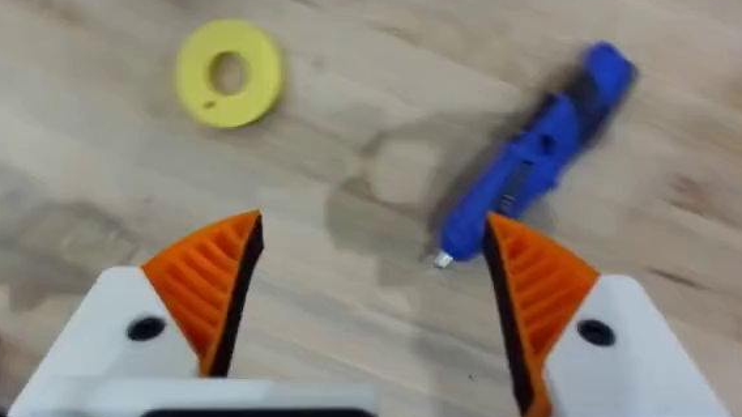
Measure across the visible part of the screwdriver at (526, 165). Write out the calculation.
Physical size ≈ 22.4 cm
Edge pixels: (437, 265), (624, 57)
Apparent size = √((624 − 437)² + (265 − 57)²) = 280 px
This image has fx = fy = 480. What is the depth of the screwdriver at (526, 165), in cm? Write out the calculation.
Distance from the camera = focal length × physical size ÷ apparent size = 480 × 22.4 ÷ 280 = 38.4 cm
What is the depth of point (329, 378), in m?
0.449
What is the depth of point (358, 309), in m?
0.441
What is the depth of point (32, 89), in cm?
42.7
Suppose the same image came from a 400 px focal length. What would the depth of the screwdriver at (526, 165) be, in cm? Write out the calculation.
Distance from the camera = focal length × physical size ÷ apparent size = 400 × 22.4 ÷ 280 = 32.0 cm
